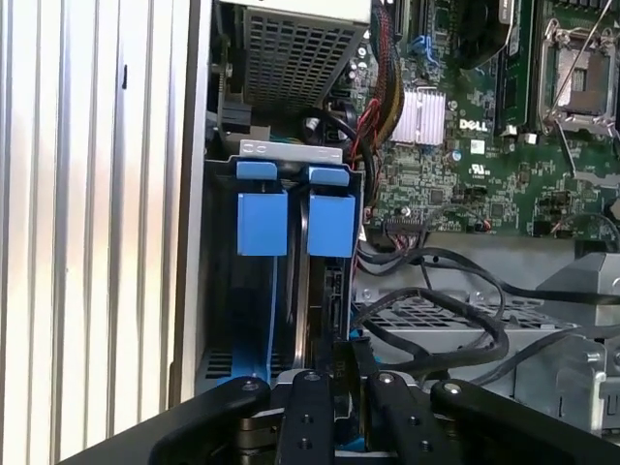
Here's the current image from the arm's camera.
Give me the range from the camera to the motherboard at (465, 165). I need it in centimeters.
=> It's about 32.2 centimeters away.
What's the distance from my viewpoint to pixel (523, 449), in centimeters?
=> Its depth is about 9.1 centimeters.
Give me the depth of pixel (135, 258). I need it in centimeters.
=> The camera is 30.0 centimeters from pixel (135, 258).
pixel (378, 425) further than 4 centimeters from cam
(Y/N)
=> Y
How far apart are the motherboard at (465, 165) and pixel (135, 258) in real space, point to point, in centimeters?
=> Straight line: 28.0 centimeters.
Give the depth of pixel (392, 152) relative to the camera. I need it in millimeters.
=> Close to 309 millimeters.
